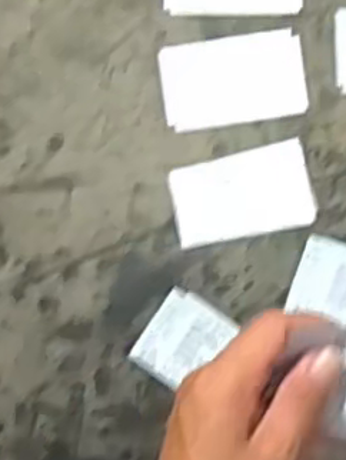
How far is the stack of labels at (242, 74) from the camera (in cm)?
57.1
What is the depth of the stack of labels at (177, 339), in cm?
55.2
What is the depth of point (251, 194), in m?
0.56
